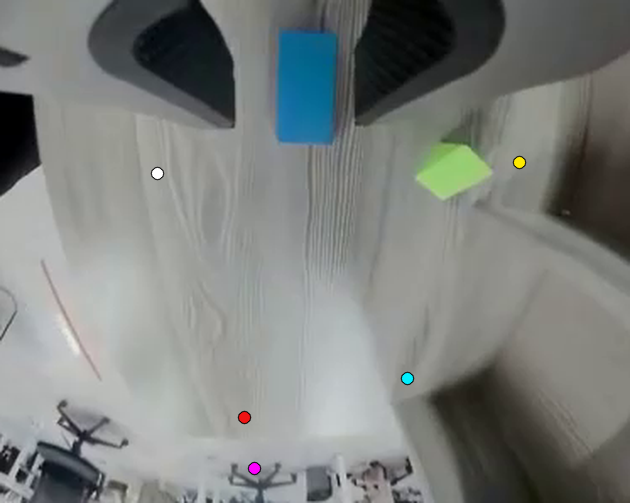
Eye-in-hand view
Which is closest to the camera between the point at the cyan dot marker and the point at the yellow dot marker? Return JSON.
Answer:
{"result": "point at the yellow dot marker"}
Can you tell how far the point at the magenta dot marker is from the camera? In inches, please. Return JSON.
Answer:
{"result_in": 64}
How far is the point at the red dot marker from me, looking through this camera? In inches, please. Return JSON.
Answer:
{"result_in": 10}
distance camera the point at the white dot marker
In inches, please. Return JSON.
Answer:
{"result_in": 6}
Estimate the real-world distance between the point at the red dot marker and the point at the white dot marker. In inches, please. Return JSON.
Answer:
{"result_in": 11}
